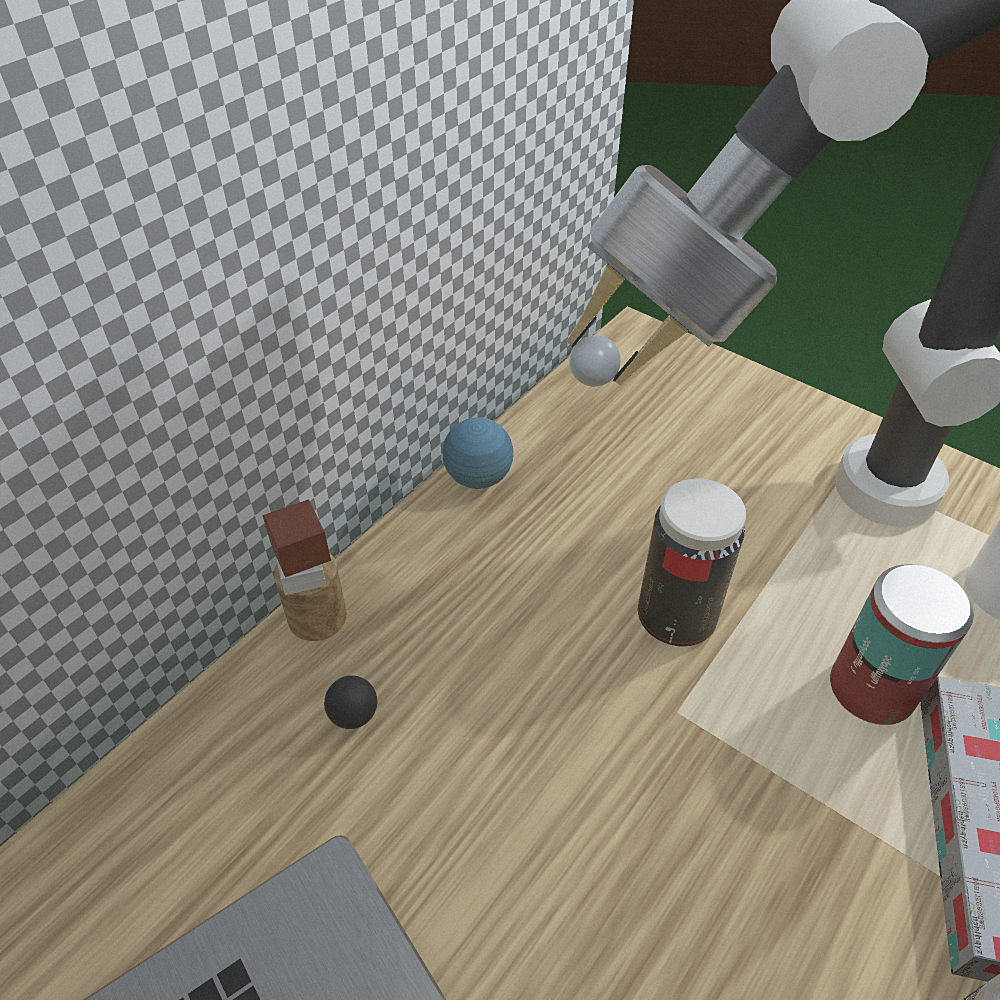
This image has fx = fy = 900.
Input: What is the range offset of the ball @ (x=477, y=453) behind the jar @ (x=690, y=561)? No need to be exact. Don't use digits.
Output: one hundred fifty-seven millimetres
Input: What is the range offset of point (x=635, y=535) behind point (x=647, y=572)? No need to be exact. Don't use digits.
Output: one hundred twelve millimetres
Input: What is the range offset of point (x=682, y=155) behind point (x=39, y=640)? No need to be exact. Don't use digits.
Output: two thousand three hundred eighty millimetres
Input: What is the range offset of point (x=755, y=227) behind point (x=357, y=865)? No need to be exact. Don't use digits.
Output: two thousand ninety-four millimetres
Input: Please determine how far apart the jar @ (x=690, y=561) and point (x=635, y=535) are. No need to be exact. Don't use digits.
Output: one hundred sixty-seven millimetres
